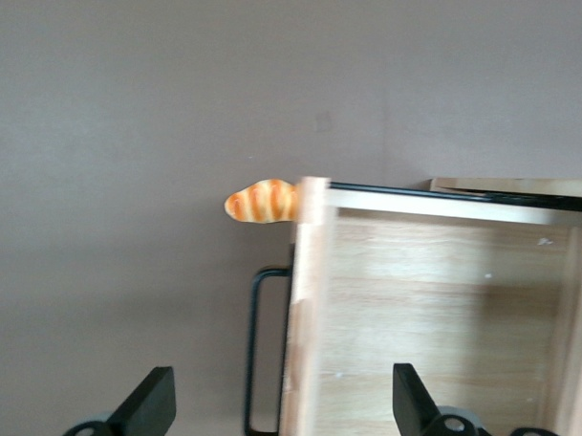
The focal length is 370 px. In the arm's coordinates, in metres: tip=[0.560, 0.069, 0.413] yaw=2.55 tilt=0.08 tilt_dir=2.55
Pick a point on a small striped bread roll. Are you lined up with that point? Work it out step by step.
Small striped bread roll: pixel (269, 201)
Where the gripper would land: (278, 225)
Error right in the picture ≈ -0.012 m
Error up in the picture ≈ 0.039 m
Picture right, in the arm's axes = (cos(yaw), sin(yaw)) = (cos(2.55), sin(2.55)) = (-0.830, 0.558)
Picture up, in the arm's axes = (-sin(yaw), cos(yaw)) = (-0.558, -0.830)
Move = error right × picture right + error up × picture up = -0.012 × (-0.830, 0.558) + 0.039 × (-0.558, -0.830) = (-0.012, -0.039) m
New position = tip + move = (0.560, 0.069) + (-0.012, -0.039) = (0.548, 0.030) m
Distance to move = √((-0.012)² + (-0.039)²) = 0.041 m
Lined up (within 0.02 m)? 0.041 ≥ 0.02, so no
